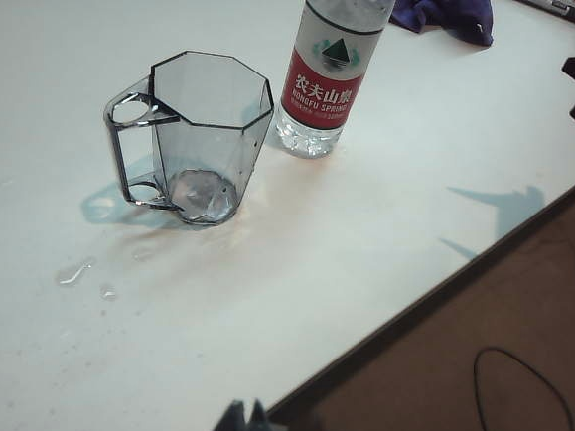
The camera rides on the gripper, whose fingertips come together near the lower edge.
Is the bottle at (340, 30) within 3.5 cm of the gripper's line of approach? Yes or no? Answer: no
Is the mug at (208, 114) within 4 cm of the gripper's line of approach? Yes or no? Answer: no
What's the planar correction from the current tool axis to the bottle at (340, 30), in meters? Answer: right by 0.043 m / up by 0.053 m
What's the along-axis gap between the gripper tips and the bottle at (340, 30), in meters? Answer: 0.301 m
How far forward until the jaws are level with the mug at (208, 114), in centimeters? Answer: 28.2 cm
